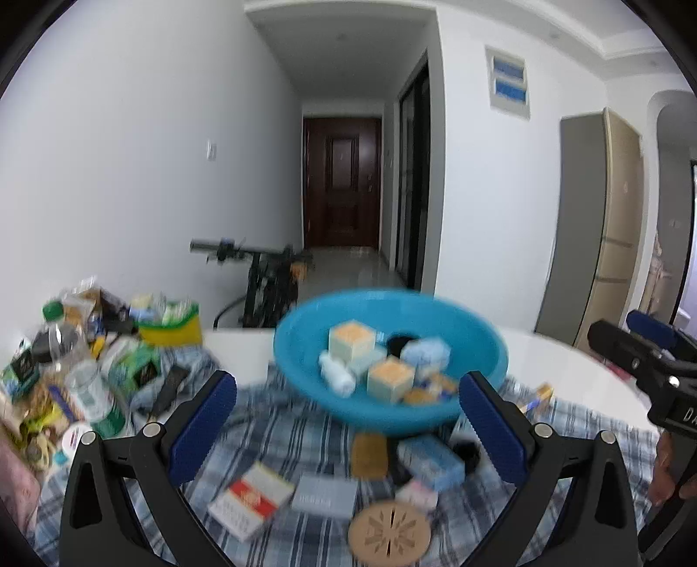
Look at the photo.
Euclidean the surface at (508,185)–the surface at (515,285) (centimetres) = 70
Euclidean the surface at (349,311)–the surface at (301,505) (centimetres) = 36
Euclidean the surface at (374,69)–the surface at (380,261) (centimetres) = 257
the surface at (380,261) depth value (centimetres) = 375
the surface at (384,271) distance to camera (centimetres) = 339
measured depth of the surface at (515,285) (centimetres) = 164
